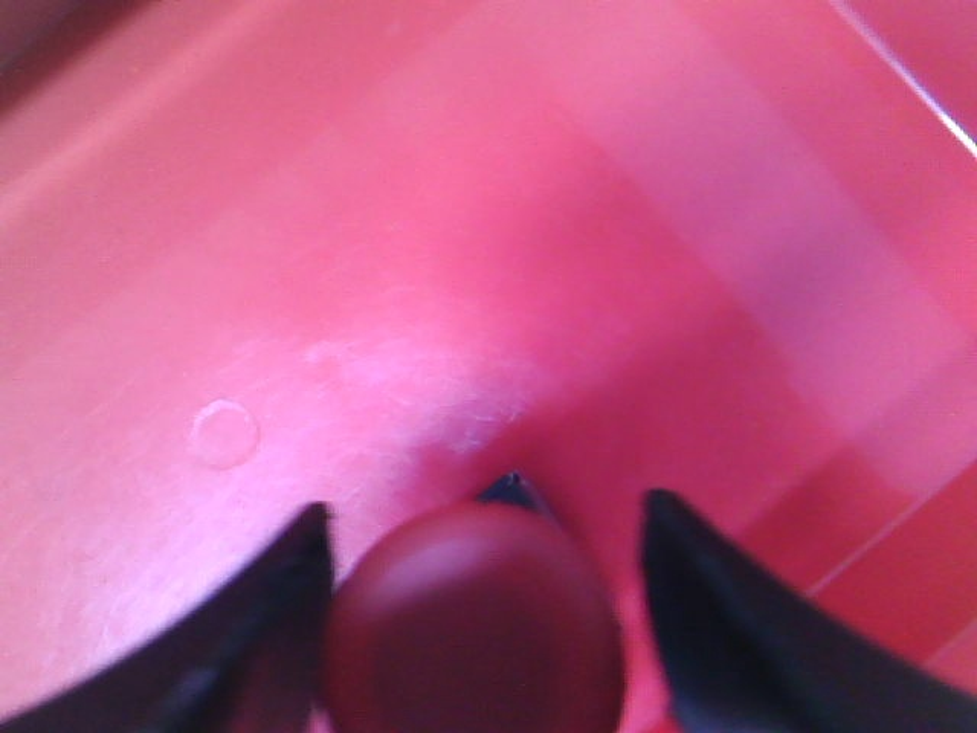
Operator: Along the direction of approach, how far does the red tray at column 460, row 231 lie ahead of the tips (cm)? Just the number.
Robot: 7.6
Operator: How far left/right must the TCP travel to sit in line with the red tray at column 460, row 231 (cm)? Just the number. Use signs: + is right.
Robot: -0.9
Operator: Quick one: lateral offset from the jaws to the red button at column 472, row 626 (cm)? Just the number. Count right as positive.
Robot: -0.4
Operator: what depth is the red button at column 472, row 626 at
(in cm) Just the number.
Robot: 9.1
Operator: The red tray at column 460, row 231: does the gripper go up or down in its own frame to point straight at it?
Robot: up
